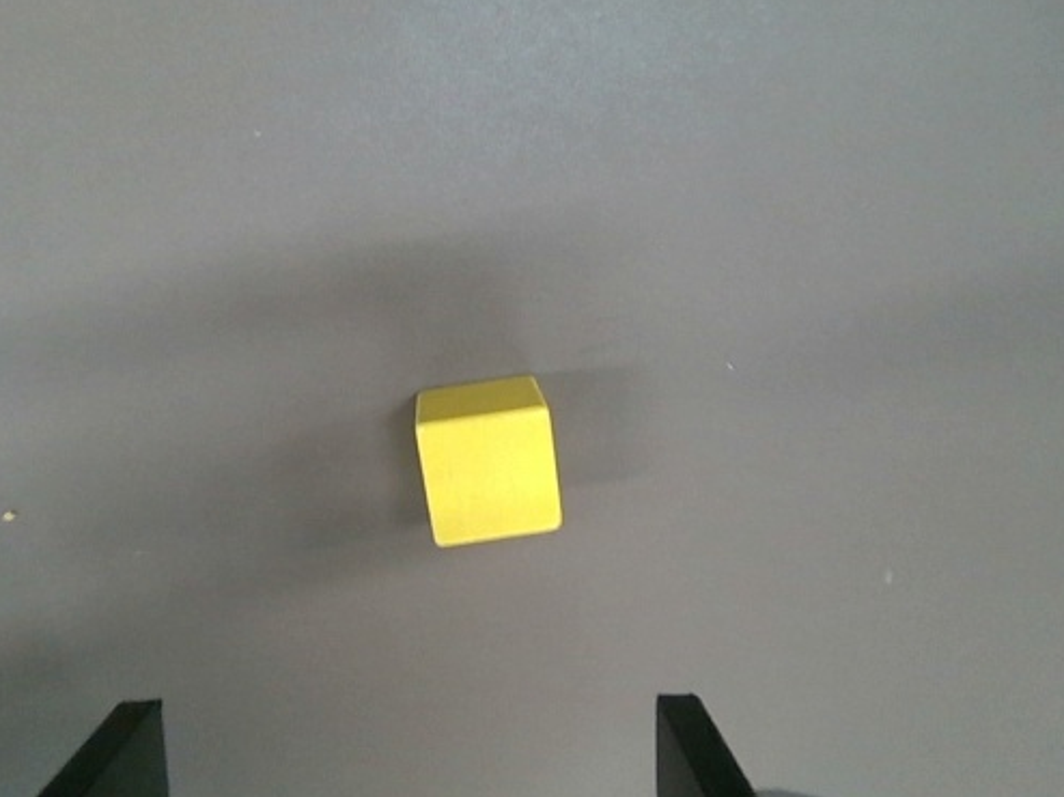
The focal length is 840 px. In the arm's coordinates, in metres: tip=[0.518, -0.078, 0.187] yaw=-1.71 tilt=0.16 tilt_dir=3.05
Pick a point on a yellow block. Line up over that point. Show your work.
Yellow block: pixel (487, 449)
Where the gripper would land: (429, 462)
Offset right in the image ≈ 0.022 m
Offset up in the image ≈ 0.004 m
Image right, in the arm's axes = (cos(yaw), sin(yaw)) = (cos(-1.71), sin(-1.71)) = (-0.139, -0.990)
Image up, in the arm's axes = (-sin(yaw), cos(yaw)) = (0.990, -0.139)
Move = offset right × image right + offset up × image up = 0.022 × (-0.139, -0.990) + 0.004 × (0.990, -0.139) = (0.001, -0.022) m
New position = tip + move = (0.518, -0.078) + (0.001, -0.022) = (0.519, -0.100) m
Length of the move = √(0.001² + (-0.022)²) = 0.022 m
Already lined up (within 0.02 m)? 0.022 ≥ 0.02, so no
